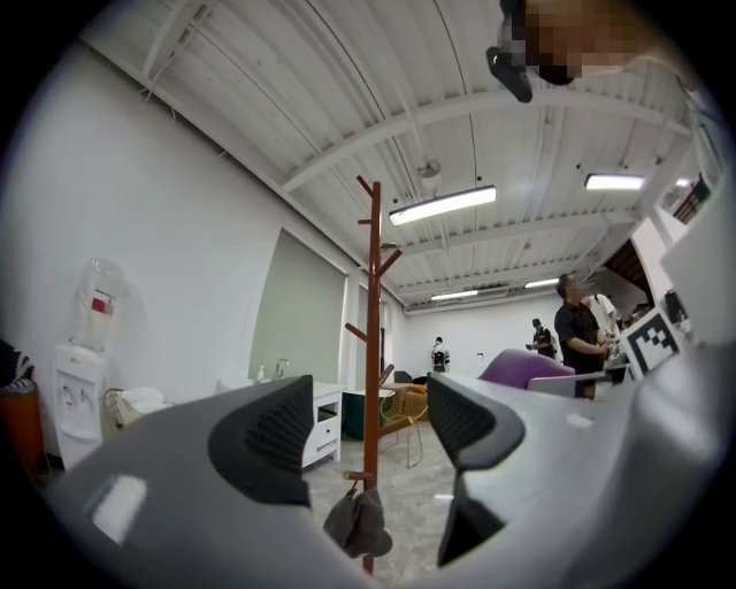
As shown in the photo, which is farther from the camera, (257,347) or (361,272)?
(361,272)

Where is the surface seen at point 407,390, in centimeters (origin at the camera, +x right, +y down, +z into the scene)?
(64.5, 172.8, 276.9)

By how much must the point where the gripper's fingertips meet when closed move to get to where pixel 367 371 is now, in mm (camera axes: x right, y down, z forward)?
(-16, 125, 261)

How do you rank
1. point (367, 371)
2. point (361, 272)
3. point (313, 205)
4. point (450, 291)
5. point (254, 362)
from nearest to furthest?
point (367, 371), point (254, 362), point (313, 205), point (361, 272), point (450, 291)

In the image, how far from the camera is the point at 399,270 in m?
3.580

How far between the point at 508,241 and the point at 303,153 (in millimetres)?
3236

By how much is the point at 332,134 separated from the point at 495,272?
12.907 feet

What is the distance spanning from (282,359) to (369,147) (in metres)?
2.122

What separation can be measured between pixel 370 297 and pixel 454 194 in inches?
64.11

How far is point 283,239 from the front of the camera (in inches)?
73.15

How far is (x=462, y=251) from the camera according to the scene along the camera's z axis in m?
2.822

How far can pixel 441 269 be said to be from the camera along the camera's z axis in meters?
3.469

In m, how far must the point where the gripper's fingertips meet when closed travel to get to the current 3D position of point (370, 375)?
0.285

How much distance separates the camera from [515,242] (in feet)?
7.966

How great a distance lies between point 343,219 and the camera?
223.1 centimetres

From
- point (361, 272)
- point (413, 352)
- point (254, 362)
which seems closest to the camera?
point (254, 362)

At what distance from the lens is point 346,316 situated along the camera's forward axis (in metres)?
2.731

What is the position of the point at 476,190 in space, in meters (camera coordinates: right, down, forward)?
(1.010, -0.977, 1.364)

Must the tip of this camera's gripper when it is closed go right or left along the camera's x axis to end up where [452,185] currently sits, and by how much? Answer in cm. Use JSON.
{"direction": "right", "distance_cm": 90.9}

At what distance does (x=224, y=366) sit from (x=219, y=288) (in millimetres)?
610

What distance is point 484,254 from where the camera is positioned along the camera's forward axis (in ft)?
9.405

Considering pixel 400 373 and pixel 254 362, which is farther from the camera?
pixel 400 373

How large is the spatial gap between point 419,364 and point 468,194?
167.87 inches

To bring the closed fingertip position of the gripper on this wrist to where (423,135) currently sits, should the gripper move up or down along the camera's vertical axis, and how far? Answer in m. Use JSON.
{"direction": "up", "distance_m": 1.449}

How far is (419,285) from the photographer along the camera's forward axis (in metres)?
4.155

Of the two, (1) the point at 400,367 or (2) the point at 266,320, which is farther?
(1) the point at 400,367

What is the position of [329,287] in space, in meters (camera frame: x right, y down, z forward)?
(-0.617, -0.080, 2.530)
